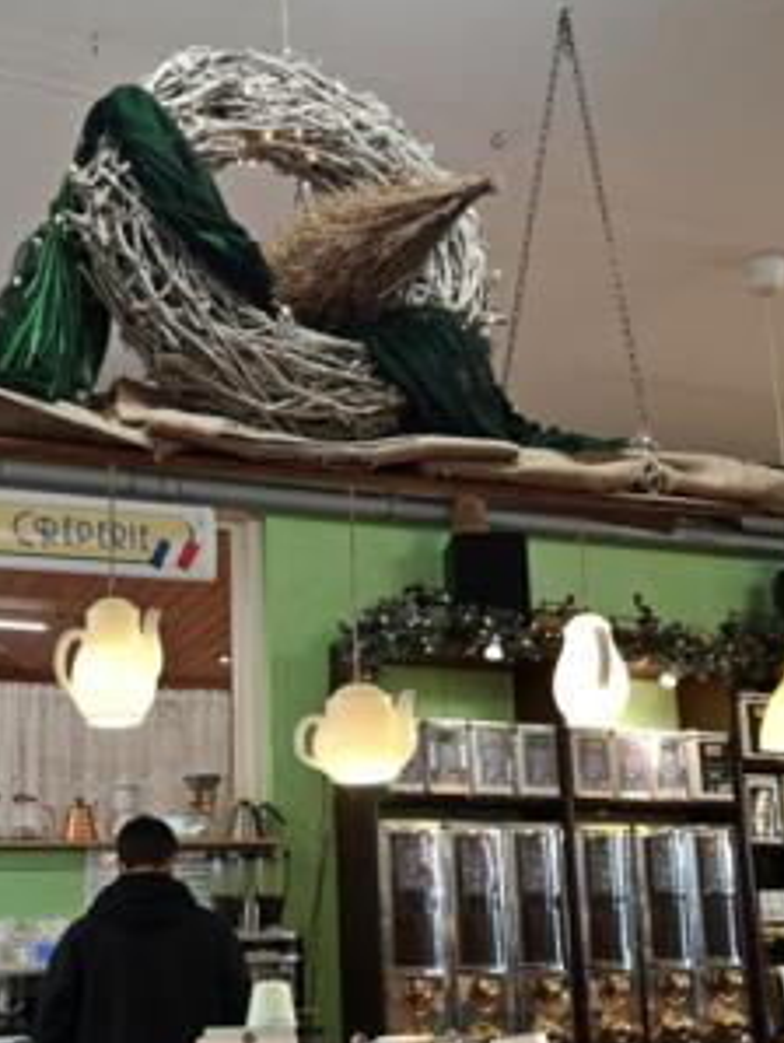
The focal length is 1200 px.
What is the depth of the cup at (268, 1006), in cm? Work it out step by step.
Opposite edges: (271, 979), (271, 1033)
Actual size ≈ 9.9 cm
Size in pixels = 1033 - 979 = 54 px
Depth = focal length · actual size / size in pixels = 1200 · 9.9 / 54 = 220.0 cm
